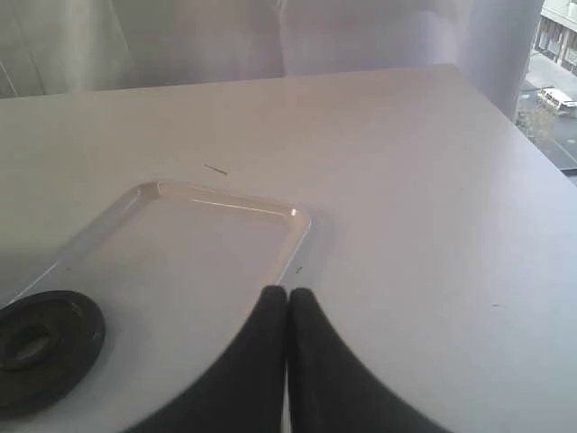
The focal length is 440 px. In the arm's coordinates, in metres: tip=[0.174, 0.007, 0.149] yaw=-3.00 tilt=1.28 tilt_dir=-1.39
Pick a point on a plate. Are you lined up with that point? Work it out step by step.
Plate: at (41, 346)
Spot straight below the gripper: below the image
Offset right in the image ≈ -0.187 m
Offset up in the image ≈ 0.110 m
Image right, in the arm's axes = (cos(yaw), sin(yaw)) = (cos(-3.00), sin(-3.00)) = (-0.990, -0.141)
Image up, in the arm's axes = (-sin(yaw), cos(yaw)) = (0.141, -0.990)
Move = offset right × image right + offset up × image up = -0.187 × (-0.990, -0.141) + 0.110 × (0.141, -0.990) = (0.201, -0.083) m
Target = tip + move = (0.174, 0.007) + (0.201, -0.083) = (0.375, -0.076) m
Length of the move = √(0.201² + (-0.083)²) = 0.217 m
Lined up (within 0.02 m)? 0.217 ≥ 0.02, so no
